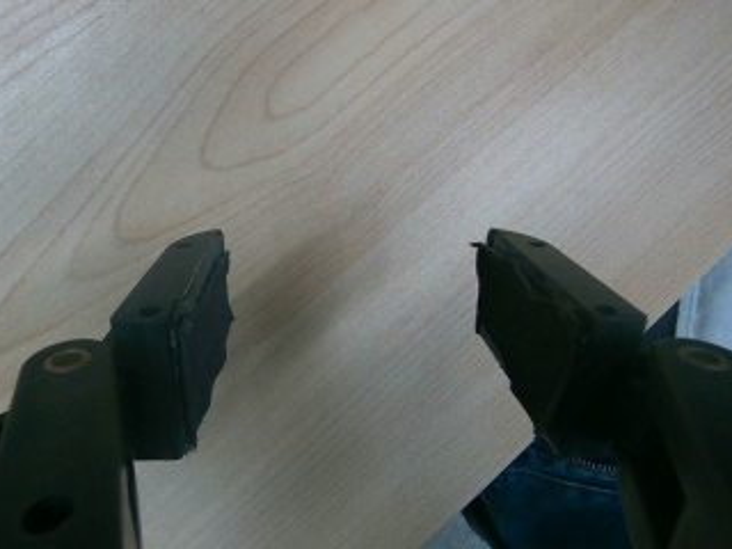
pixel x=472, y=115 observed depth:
15.0 centimetres
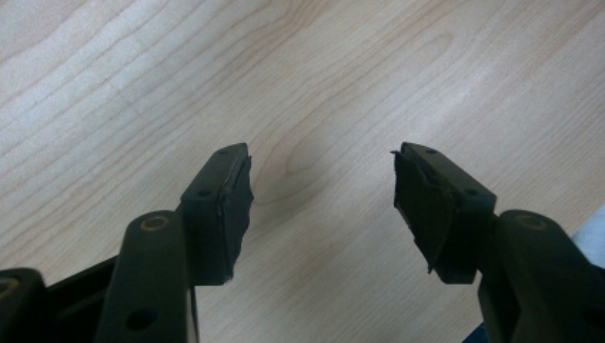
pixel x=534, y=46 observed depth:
15.9 centimetres
